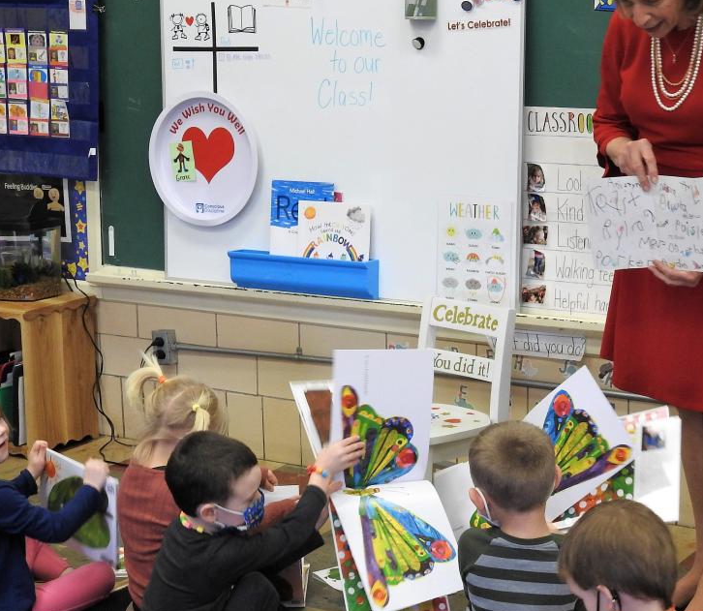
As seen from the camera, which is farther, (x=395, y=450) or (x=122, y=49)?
(x=122, y=49)

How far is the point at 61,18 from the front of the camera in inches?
184

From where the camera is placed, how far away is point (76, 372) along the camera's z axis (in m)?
4.81

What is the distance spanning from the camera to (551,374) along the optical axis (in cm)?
404

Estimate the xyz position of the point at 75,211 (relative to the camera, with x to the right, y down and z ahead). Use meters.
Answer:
(-1.03, -0.35, 4.85)

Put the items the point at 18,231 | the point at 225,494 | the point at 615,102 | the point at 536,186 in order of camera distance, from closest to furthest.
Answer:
the point at 225,494
the point at 615,102
the point at 536,186
the point at 18,231

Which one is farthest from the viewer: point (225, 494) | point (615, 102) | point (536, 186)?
point (536, 186)

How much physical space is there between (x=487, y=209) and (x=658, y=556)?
2.01 m

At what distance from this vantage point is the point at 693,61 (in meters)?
2.89

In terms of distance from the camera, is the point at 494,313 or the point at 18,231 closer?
the point at 494,313

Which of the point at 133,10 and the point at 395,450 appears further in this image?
the point at 133,10

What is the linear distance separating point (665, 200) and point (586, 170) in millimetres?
933

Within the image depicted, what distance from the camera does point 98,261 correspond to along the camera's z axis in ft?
15.8

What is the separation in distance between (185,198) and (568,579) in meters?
2.69

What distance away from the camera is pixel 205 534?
2.67 meters

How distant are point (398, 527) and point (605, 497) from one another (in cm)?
48

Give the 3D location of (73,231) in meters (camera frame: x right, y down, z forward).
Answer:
(-1.05, -0.28, 4.87)

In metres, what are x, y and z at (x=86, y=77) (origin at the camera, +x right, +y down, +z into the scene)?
(-0.95, -0.82, 4.66)

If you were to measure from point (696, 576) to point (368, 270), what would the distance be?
4.98 feet

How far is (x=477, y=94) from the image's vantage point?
3951mm

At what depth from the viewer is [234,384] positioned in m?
4.63

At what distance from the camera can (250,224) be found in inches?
176

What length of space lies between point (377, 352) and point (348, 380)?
0.09 meters
